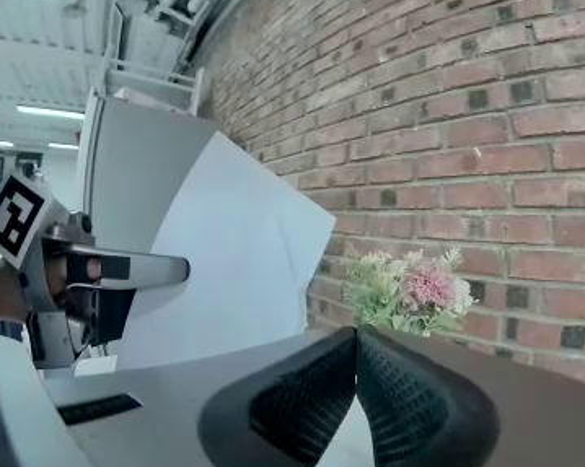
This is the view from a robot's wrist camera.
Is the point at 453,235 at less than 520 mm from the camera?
Yes
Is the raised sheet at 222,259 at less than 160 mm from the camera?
No
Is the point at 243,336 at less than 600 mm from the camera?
Yes
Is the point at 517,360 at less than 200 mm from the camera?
No
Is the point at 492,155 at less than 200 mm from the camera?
No
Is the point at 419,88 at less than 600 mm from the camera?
Yes
